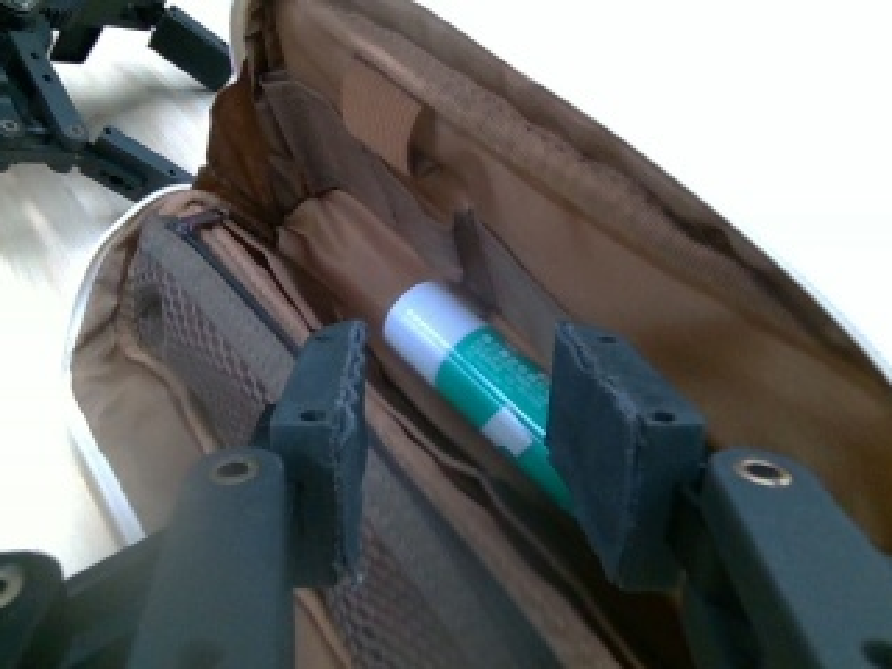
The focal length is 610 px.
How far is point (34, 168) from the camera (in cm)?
29.0
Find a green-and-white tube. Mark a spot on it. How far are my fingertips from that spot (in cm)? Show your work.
Where the fingertips would meet: pixel (454, 369), depth: about 11.2 cm
Green-and-white tube: pixel (472, 369), depth: about 17.6 cm
Ahead = object depth - fingertip depth = 17.6 - 11.2 = 6.4 cm
Right of the fingertips: about 1.0 cm
Down from the fingertips: about 0.4 cm
Straight-line distance = sqrt(ahead^2 + right^2 + down^2) = sqrt(6.4^2 + 1.0^2 + 0.4^2) = 6.5 cm
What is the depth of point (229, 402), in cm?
17.6
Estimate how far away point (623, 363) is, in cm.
8.8
